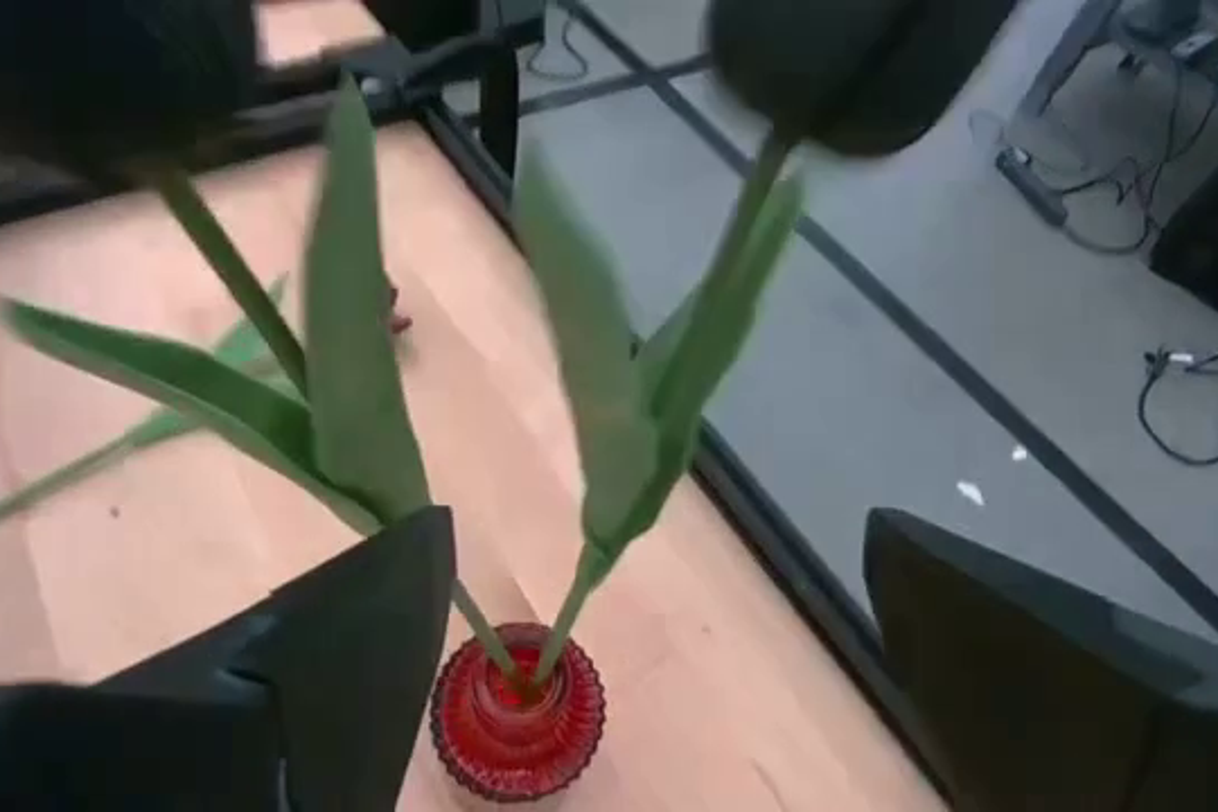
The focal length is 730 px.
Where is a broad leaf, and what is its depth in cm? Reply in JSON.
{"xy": [364, 440], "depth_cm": 12.2}
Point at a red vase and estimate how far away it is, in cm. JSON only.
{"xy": [515, 736], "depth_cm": 22.9}
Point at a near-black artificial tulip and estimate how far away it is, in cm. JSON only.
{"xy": [84, 86], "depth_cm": 6.9}
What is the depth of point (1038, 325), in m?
1.75
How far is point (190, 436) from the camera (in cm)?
37.6
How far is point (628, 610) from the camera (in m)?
0.35
